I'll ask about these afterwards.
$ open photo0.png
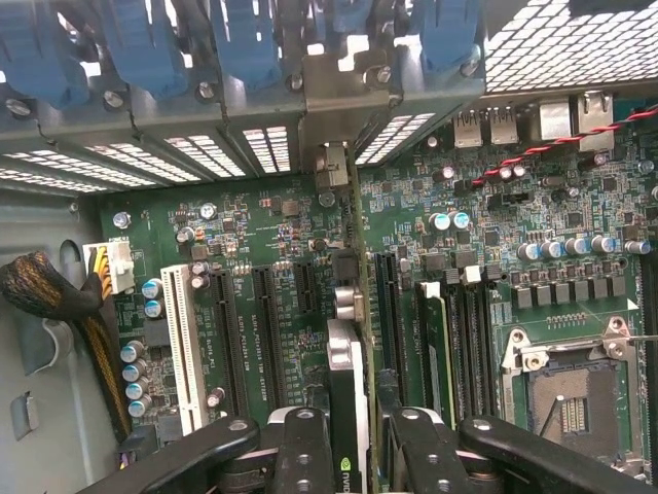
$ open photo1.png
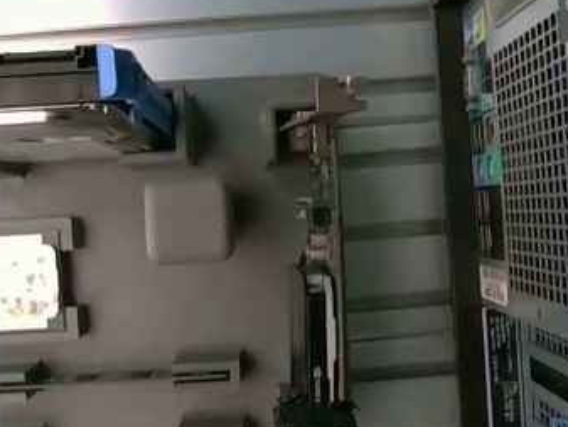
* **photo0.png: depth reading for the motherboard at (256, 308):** 8 in
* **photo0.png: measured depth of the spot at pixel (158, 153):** 5 in
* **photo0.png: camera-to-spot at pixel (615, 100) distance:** 8 in
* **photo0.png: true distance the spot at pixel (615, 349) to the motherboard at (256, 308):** 8 in
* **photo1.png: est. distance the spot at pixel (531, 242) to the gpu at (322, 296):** 4 in
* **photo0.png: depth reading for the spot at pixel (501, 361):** 8 in
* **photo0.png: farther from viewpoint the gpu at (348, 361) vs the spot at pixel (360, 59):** The gpu at (348, 361)
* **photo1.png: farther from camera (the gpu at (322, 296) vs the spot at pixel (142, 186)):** The spot at pixel (142, 186)
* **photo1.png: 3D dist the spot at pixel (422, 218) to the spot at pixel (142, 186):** 6 in
